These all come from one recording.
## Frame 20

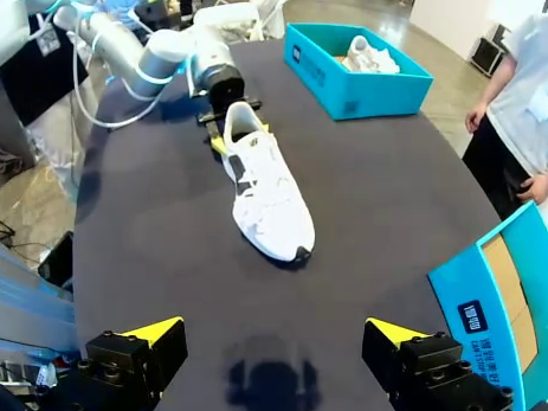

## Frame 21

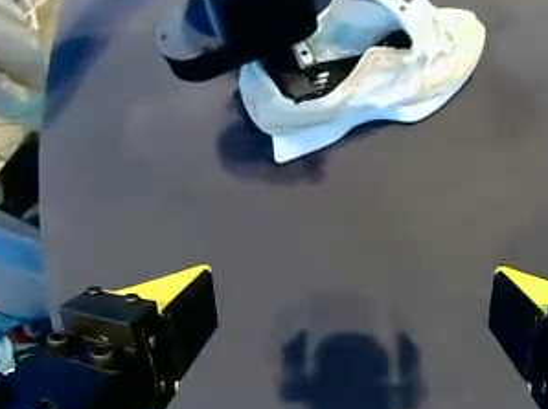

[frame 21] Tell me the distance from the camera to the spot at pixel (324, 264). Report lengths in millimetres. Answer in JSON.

{"result_mm": 375}

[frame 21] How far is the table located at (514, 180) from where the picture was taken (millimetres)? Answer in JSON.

{"result_mm": 361}

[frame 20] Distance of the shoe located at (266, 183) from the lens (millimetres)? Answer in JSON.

{"result_mm": 376}

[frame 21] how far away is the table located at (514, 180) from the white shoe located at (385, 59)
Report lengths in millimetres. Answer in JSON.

{"result_mm": 201}

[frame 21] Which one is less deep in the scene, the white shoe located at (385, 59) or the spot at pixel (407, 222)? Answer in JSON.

{"result": "white shoe located at (385, 59)"}

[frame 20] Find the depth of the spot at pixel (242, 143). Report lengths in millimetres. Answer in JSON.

{"result_mm": 396}

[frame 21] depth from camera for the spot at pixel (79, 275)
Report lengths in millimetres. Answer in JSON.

{"result_mm": 413}

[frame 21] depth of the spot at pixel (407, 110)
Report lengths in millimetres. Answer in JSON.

{"result_mm": 380}

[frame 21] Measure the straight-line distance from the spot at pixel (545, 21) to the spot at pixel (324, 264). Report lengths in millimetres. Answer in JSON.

{"result_mm": 457}

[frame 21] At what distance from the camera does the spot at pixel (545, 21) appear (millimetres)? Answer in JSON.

{"result_mm": 402}

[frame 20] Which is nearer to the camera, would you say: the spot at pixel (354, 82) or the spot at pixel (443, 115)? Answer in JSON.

{"result": "spot at pixel (354, 82)"}

